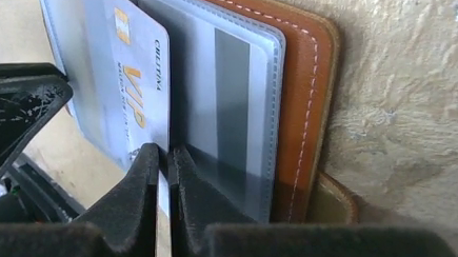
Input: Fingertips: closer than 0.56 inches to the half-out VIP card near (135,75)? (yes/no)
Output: no
